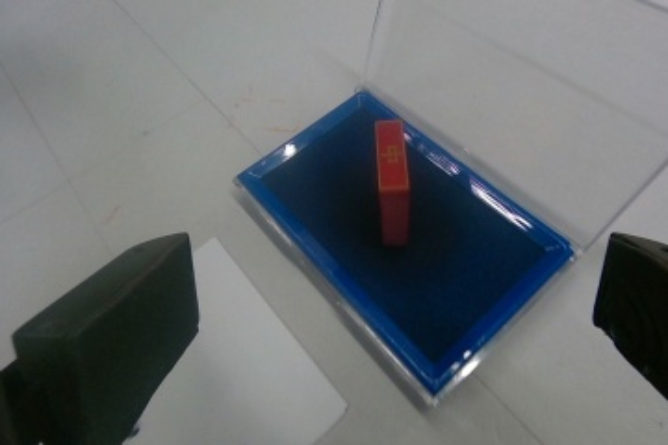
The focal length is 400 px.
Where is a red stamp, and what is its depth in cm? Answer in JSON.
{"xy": [392, 180], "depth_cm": 13.9}
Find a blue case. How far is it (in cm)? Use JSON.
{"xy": [483, 279], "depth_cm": 16.1}
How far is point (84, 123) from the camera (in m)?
0.250
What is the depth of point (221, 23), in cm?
28.7
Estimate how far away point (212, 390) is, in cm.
16.5
